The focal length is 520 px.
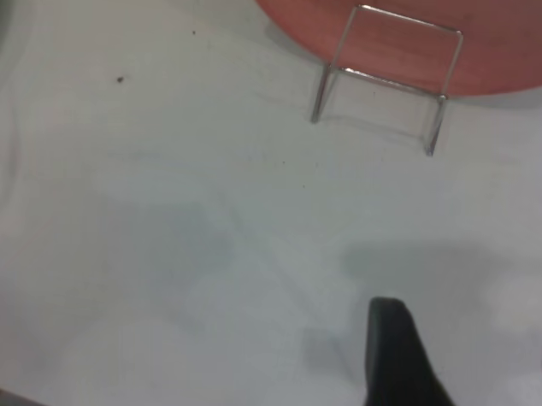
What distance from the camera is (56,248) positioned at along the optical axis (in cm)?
38.4

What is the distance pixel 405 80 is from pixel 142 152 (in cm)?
19.7

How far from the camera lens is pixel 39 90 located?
0.402 metres

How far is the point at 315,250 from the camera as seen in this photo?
0.367 meters

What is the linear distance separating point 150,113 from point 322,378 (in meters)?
0.228

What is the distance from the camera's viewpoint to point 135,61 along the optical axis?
39.8 centimetres

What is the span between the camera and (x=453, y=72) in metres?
0.350

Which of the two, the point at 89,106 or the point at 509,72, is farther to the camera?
the point at 89,106

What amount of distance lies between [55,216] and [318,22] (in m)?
0.235

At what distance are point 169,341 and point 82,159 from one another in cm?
15.0

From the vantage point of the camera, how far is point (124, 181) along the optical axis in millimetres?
386

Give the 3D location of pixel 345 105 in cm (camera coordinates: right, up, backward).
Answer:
(5.4, 7.1, -37.9)

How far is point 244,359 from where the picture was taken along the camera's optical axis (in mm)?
361

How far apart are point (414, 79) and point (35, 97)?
0.927 feet

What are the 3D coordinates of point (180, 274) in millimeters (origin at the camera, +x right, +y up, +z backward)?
(-65, -52, -373)

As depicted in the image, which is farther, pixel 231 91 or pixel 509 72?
pixel 231 91

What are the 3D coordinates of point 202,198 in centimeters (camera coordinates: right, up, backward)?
(-5.0, 0.3, -37.9)

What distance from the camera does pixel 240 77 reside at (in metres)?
0.389

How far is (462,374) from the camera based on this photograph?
347mm

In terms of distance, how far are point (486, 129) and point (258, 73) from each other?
0.547ft
